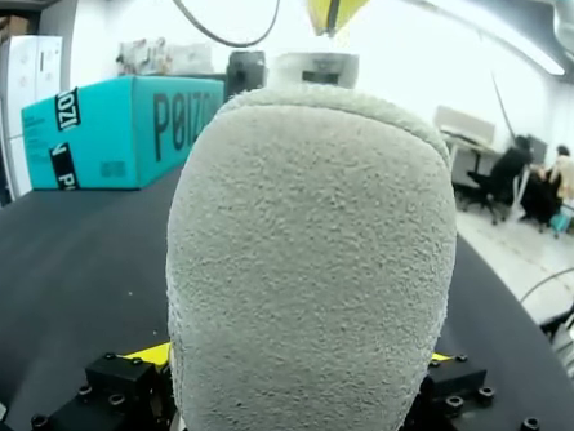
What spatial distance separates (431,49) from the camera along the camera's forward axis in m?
2.52

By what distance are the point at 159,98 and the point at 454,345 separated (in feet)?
1.47

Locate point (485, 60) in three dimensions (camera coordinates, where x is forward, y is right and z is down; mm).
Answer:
(2466, 2607, -2168)

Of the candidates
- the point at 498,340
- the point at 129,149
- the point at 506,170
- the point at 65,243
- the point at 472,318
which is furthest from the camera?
the point at 506,170

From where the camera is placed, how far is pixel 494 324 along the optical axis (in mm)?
151

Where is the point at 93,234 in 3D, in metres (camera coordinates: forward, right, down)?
(0.226, -0.196, 0.014)

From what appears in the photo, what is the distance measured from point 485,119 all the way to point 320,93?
13.426ft

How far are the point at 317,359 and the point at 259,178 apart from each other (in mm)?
38

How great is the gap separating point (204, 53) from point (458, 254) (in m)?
2.92

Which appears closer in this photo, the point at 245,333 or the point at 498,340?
the point at 245,333

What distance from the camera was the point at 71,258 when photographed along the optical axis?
0.607 feet

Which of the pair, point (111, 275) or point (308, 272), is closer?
point (308, 272)

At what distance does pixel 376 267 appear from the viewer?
51mm

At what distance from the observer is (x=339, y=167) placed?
2.05 inches

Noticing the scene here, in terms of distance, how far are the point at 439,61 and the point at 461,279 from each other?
3.52 m

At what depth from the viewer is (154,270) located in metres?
0.19

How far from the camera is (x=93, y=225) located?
24.3 centimetres

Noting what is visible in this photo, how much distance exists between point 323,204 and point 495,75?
4174mm

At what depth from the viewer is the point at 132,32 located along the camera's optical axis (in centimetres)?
244.5

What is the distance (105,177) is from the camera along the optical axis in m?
0.33

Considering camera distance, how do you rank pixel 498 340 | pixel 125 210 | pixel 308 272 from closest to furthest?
pixel 308 272 → pixel 498 340 → pixel 125 210

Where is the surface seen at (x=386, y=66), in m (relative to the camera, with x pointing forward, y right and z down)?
(2.655, 1.122, -1.742)

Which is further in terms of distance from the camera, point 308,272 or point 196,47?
point 196,47
